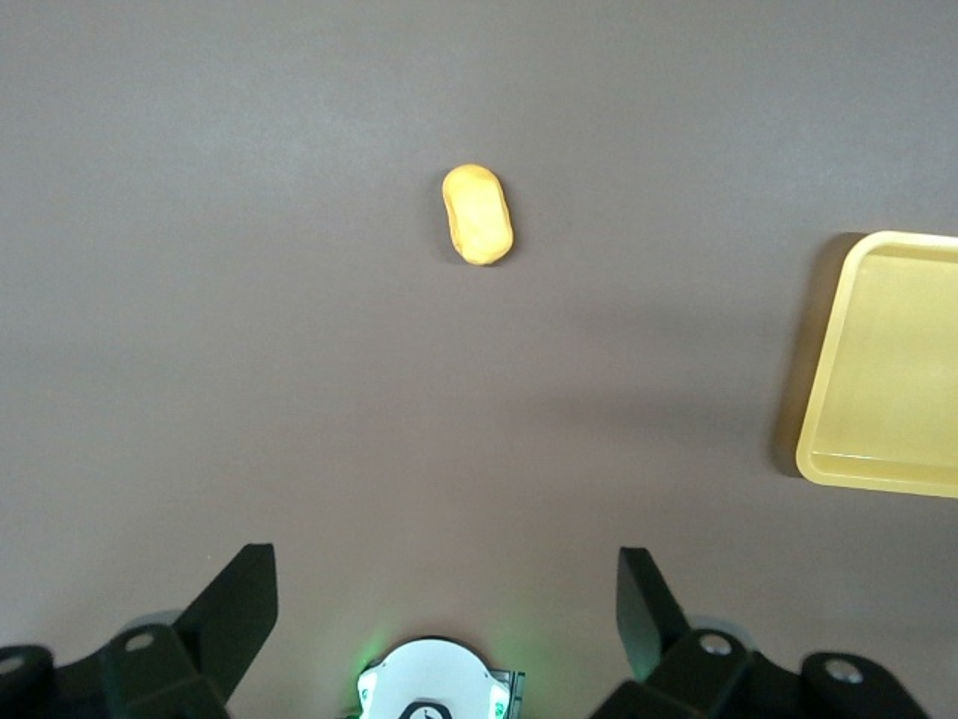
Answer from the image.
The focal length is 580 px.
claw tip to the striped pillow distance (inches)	No striped pillow in this image.
potato (x, y)	column 479, row 214
